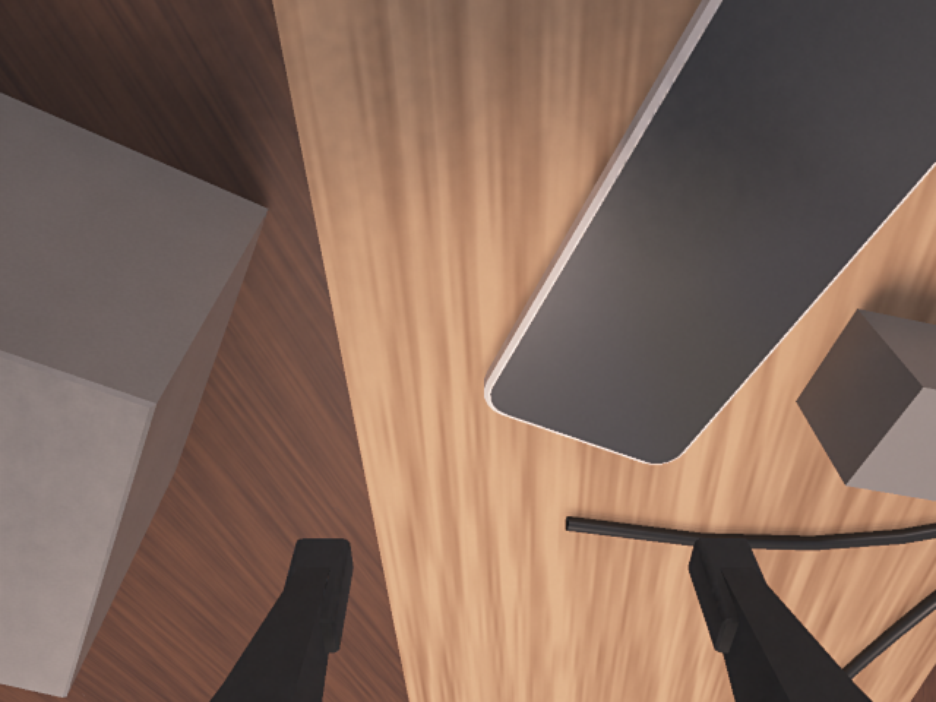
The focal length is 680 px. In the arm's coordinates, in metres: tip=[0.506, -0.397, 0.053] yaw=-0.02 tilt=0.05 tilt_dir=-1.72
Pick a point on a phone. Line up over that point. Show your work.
Phone: at (723, 217)
Going straight down, the gripper lands at: (503, 293)
Gap right in the image ~ 0.058 m
Gap up in the image ~ 0.029 m
Image right, in the arm's axes = (cos(yaw), sin(yaw)) = (cos(-0.02), sin(-0.02)) = (1.000, -0.020)
Image up, in the arm's axes = (-sin(yaw), cos(yaw)) = (0.020, 1.000)
Move = gap right * image right + gap up * image up = 0.058 * (1.000, -0.020) + 0.029 * (0.020, 1.000) = (0.059, 0.028) m
Goal = tip + move = (0.506, -0.397) + (0.059, 0.028) = (0.565, -0.369) m
Length of the move = sqrt(0.059**2 + 0.028**2) = 0.065 m
Lined up before the move (within 0.02 m)? 0.065 >= 0.02, so no
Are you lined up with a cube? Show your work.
Cube: at (878, 404)
Going straight down, the gripper lands at: (503, 293)
Gap right in the image ~ 0.106 m
Gap up in the image ~ -0.018 m
Image right, in the arm's axes = (cos(yaw), sin(yaw)) = (cos(-0.02), sin(-0.02)) = (1.000, -0.020)
Image up, in the arm's axes = (-sin(yaw), cos(yaw)) = (0.020, 1.000)
Move = gap right * image right + gap up * image up = 0.106 * (1.000, -0.020) + (-0.018) * (0.020, 1.000) = (0.106, -0.020) m
Goal = tip + move = (0.506, -0.397) + (0.106, -0.020) = (0.612, -0.417) m
Length of the move = sqrt(0.106**2 + (-0.020)**2) = 0.108 m
Lined up (within 0.02 m)? 0.108 >= 0.02, so no
